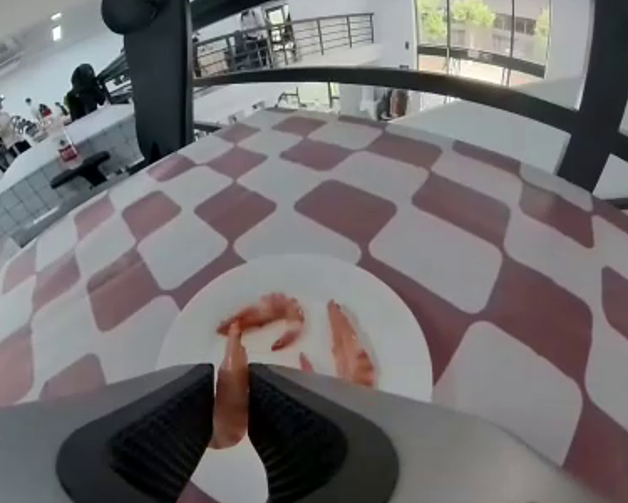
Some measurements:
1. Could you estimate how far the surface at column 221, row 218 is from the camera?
0.235 meters
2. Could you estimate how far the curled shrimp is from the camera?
0.159 meters
